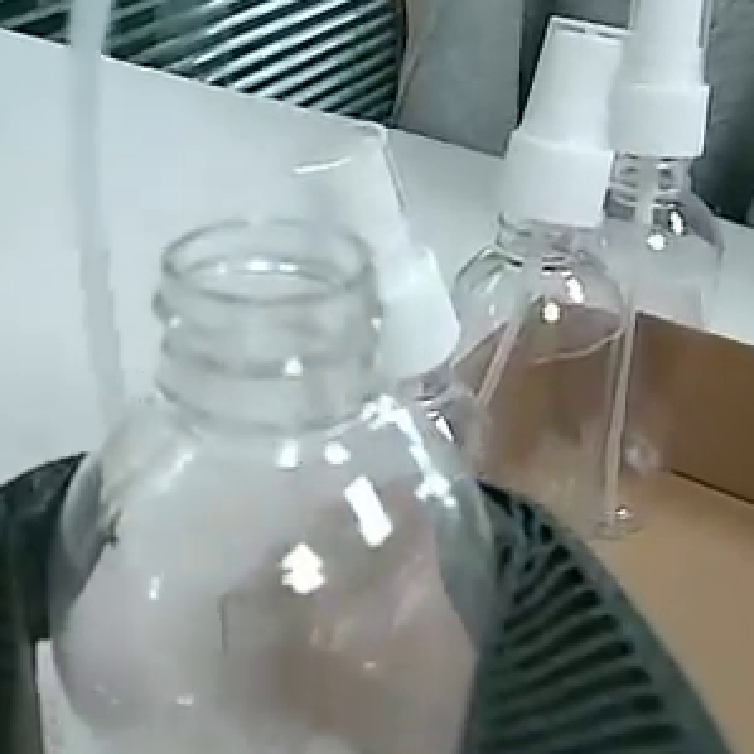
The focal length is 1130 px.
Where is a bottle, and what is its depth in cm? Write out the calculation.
Location: (540, 303)
Opposite edges: (460, 274), (609, 274)
Span in pixels = 609 − 460 = 149 px
Actual span ≈ 3.3 cm
Distance from the camera = focal length × actual span / span in pixels = 1130 × 3.3 / 149 = 25.0 cm
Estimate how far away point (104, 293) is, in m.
0.450
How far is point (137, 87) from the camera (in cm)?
64.4
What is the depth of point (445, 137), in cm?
55.9
